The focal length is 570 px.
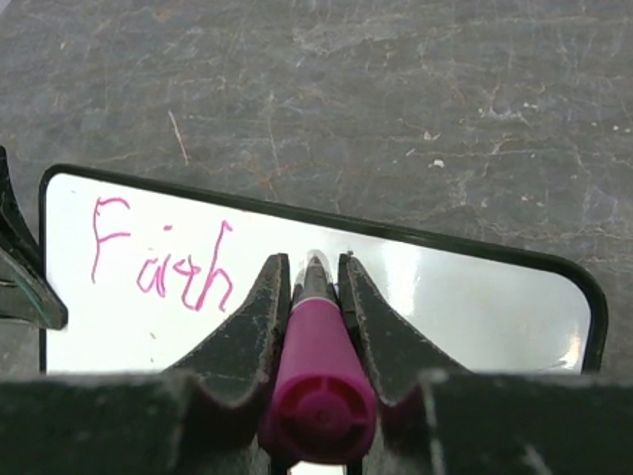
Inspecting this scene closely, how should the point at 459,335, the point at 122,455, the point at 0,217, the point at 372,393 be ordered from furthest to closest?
the point at 0,217 > the point at 459,335 > the point at 372,393 > the point at 122,455

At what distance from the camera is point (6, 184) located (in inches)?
14.19

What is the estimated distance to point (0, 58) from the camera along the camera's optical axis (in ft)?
2.12

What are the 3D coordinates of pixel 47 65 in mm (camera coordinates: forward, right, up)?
(607, -294, 187)

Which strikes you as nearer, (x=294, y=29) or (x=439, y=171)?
(x=439, y=171)

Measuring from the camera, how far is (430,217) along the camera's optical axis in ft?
1.26

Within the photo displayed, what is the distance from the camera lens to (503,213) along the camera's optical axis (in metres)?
0.37

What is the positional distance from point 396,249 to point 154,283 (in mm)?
137

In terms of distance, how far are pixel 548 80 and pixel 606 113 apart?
4.8 centimetres

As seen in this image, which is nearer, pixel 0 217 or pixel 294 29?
pixel 0 217

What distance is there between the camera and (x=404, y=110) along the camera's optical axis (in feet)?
1.40

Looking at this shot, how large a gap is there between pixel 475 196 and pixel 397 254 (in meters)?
0.17

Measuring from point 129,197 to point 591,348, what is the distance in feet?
0.75

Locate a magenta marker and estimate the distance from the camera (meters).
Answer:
(323,367), 0.077 meters

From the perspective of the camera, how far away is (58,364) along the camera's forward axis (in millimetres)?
348

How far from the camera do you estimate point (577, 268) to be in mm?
202

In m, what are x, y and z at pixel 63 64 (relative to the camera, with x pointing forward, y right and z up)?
(0.598, -0.272, 0.186)

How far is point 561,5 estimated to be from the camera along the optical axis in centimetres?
41.9
